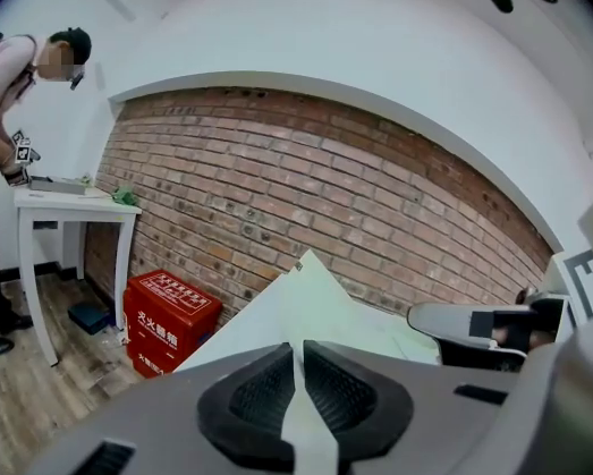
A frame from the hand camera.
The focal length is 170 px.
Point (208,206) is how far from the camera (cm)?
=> 65.3 centimeters
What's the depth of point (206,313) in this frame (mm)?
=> 527 millimeters
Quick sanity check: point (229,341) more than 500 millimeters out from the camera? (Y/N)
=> N
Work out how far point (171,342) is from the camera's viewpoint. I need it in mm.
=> 456 millimeters
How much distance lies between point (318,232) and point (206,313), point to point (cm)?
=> 48.9 centimeters
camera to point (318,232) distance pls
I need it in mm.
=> 601 millimeters
